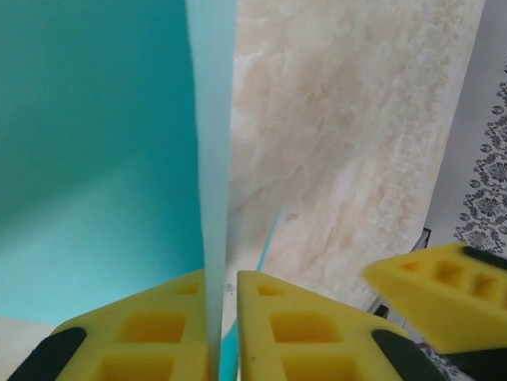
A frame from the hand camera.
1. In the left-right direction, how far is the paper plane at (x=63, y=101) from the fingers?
left by 4.1 cm
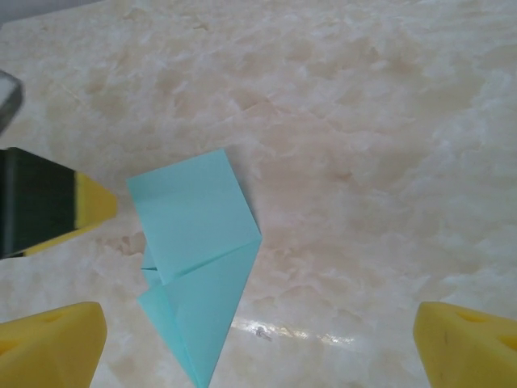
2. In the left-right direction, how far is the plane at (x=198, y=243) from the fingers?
left by 5.2 cm
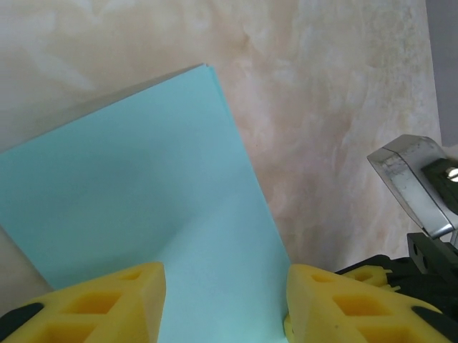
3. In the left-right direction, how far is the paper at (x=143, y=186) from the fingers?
left by 3.1 cm
